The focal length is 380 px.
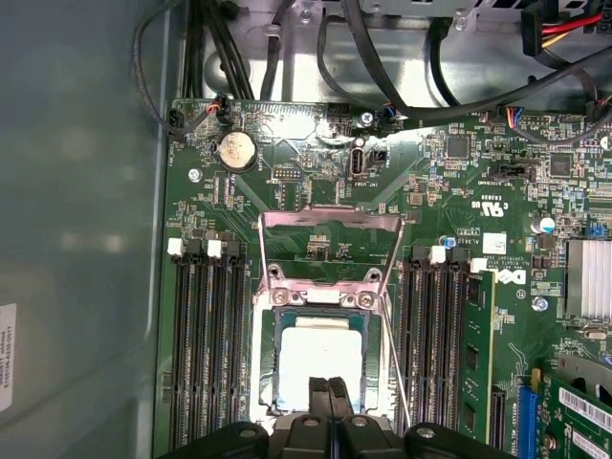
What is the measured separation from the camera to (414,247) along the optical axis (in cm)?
20.0

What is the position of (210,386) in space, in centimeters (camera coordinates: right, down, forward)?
(-5.2, 8.4, 20.6)

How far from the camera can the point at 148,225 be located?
0.200 meters

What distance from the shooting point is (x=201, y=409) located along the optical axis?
206mm

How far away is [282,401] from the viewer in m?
0.201

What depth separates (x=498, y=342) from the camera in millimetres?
209

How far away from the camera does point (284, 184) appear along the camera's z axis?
21.1cm

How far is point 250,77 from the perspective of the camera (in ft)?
0.754

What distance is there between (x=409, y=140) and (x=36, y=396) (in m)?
0.201

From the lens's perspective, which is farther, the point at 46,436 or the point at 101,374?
the point at 101,374

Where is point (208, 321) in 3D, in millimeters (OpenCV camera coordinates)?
(-53, 48, 208)

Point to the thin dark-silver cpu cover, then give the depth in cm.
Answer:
(330, 218), 21.0 cm

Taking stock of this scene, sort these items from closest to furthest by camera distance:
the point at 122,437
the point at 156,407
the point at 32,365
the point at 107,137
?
the point at 32,365, the point at 107,137, the point at 122,437, the point at 156,407

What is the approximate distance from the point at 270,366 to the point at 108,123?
5.63 inches

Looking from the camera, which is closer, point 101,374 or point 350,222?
point 101,374

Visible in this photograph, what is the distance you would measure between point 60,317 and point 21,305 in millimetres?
20

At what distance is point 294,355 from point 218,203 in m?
0.092

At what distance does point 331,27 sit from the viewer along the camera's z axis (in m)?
0.227
